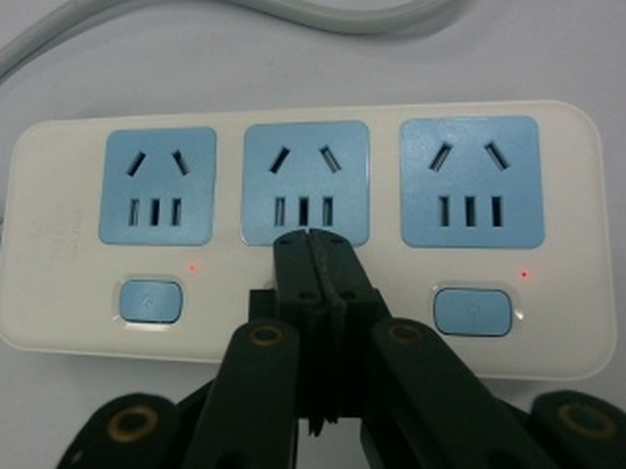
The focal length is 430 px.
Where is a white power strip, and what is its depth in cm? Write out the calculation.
Location: (156, 200)
Endpoints: (2, 240), (607, 240)
Apparent span = 607 - 2 = 605 px
True span ~ 16.3 cm
Depth = focal length * true span / apparent span = 430 * 16.3 / 605 = 11.6 cm
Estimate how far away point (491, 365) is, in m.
0.102
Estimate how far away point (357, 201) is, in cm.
11.2
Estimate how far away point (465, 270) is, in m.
0.105
